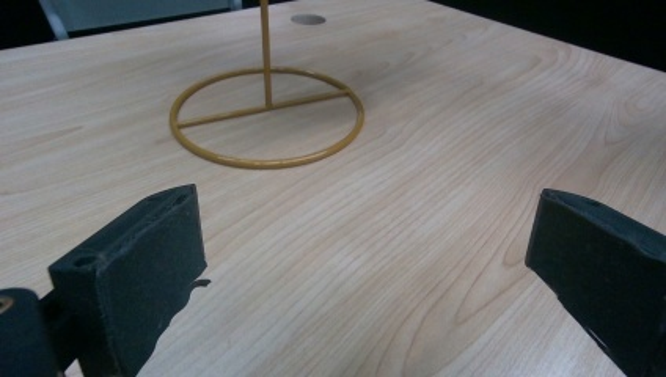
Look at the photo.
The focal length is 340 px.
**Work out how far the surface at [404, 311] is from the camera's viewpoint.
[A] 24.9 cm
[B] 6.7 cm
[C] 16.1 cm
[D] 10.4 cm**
C

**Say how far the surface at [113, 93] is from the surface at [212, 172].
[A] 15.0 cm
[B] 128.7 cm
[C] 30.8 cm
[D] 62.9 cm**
A

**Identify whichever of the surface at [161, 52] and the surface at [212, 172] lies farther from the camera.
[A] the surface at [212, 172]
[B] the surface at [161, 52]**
B

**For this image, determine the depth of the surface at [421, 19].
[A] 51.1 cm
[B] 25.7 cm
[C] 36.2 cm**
A

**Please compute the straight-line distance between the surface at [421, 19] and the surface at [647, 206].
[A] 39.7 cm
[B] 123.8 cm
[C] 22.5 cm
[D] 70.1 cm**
A

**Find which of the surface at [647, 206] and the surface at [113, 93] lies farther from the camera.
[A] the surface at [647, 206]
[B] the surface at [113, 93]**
B

